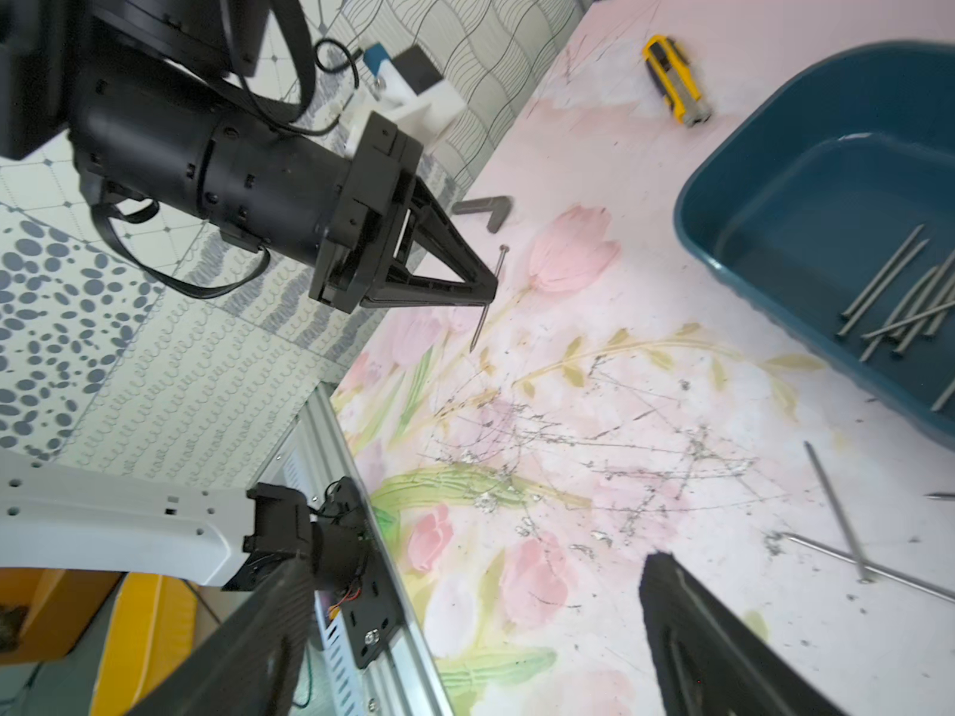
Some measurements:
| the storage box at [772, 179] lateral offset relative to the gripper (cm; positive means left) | -23.7 |
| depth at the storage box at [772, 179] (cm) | 31.9 |
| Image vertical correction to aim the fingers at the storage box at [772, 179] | up |
